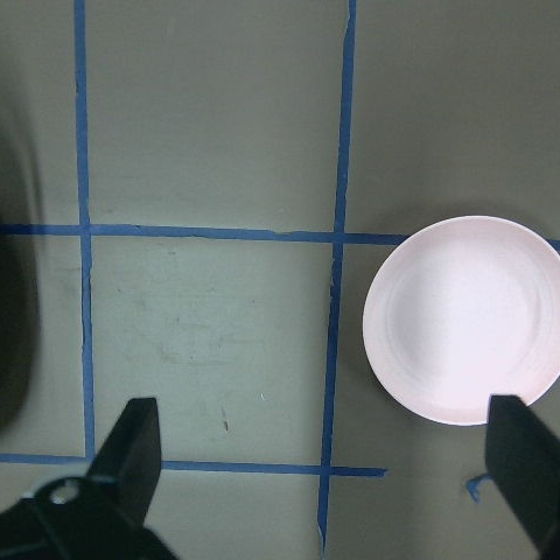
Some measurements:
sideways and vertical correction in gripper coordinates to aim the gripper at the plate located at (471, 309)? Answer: Right by 16.0 cm; down by 6.5 cm.
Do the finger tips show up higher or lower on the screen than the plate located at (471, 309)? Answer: Lower.
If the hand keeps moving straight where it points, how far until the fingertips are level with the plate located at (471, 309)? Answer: 35.6 cm.
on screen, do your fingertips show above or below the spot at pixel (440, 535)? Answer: Above.
